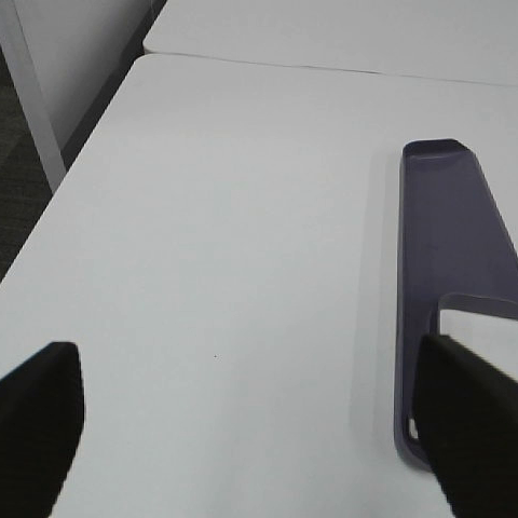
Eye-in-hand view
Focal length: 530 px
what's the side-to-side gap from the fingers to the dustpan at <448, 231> right: 0.203 m
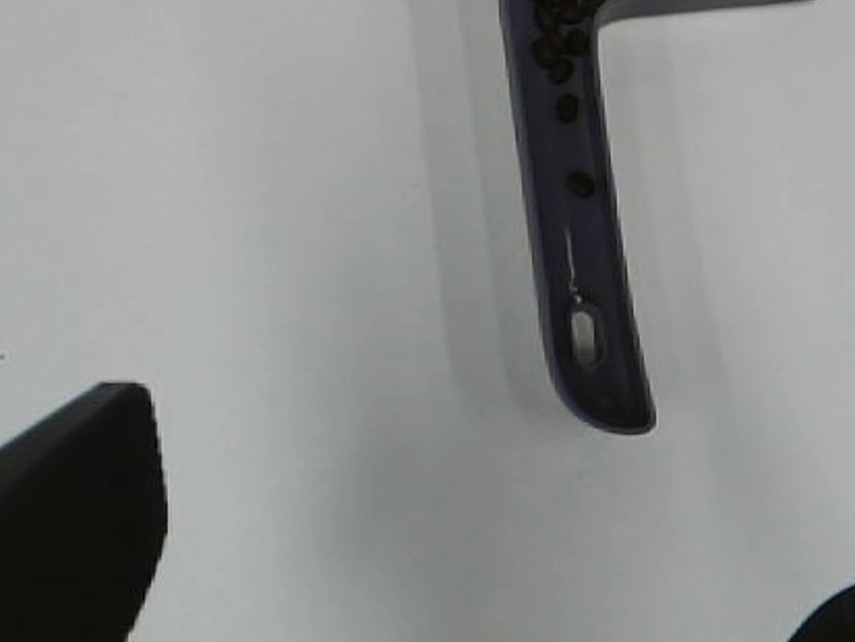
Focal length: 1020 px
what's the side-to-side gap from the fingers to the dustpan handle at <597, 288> right: 0.023 m
